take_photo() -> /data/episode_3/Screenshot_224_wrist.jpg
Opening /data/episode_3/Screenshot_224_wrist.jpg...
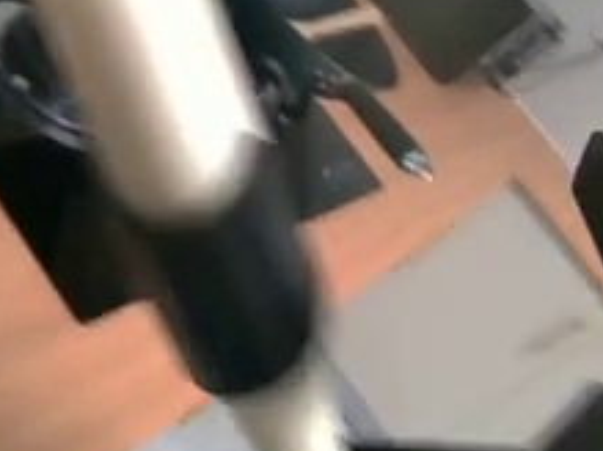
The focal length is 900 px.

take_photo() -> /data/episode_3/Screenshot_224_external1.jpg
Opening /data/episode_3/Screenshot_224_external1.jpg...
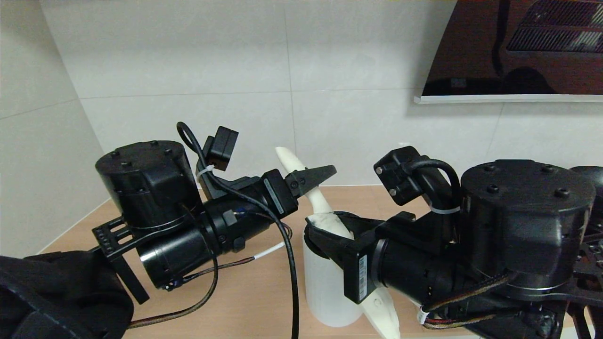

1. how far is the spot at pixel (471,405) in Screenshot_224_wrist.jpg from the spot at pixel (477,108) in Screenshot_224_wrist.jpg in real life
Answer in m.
0.59
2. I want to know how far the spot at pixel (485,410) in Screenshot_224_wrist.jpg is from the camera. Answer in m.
1.85
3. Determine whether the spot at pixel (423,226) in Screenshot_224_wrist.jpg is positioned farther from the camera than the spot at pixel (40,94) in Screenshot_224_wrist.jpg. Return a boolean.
True
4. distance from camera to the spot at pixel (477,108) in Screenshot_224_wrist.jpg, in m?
1.72
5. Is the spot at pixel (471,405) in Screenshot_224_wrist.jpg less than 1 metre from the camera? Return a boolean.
False
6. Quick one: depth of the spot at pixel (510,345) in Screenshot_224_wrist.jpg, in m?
1.82
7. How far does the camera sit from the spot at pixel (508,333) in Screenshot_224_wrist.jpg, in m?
1.82
